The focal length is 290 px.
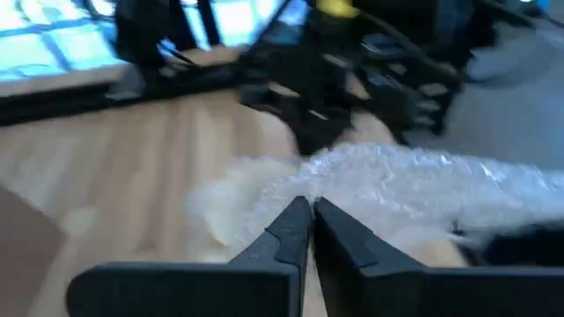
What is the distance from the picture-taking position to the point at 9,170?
18.59 inches

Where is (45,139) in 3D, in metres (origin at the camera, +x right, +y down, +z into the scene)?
(-0.444, -0.042, 0.524)

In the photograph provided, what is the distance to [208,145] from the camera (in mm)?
459

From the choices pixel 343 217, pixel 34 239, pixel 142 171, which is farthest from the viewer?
pixel 142 171

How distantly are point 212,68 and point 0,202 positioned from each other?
14.90 inches

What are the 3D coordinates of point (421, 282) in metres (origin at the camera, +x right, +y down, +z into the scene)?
(0.018, 0.015, 0.036)

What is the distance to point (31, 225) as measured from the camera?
0.296m

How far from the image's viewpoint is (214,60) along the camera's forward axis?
0.568 m

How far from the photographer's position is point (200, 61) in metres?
0.568

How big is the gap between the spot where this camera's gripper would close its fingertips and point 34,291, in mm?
341

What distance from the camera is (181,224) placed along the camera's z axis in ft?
1.187

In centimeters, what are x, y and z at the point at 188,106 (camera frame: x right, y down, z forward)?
(-18.4, -10.7, 54.3)

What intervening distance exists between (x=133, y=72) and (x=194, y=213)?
0.353 meters

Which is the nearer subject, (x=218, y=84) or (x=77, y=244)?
(x=77, y=244)

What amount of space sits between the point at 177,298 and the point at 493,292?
0.040 meters

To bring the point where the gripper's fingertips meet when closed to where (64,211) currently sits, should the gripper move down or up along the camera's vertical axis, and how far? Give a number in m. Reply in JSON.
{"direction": "down", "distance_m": 0.051}

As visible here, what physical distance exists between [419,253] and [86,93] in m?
0.621

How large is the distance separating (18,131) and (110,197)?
327 millimetres

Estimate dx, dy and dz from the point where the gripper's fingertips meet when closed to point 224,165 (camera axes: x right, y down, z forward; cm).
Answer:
(-10.0, -1.4, 31.5)

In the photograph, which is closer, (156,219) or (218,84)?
(156,219)

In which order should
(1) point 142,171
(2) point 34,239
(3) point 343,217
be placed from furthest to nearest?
(1) point 142,171 → (2) point 34,239 → (3) point 343,217

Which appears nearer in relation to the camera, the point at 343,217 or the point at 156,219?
the point at 343,217

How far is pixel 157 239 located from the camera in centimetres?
35.1

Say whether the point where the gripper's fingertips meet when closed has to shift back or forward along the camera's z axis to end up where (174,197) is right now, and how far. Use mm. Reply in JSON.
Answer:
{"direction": "forward", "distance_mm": 285}

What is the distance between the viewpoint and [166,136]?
0.489m

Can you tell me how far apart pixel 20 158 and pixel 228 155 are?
378 mm

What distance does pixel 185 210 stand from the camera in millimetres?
377
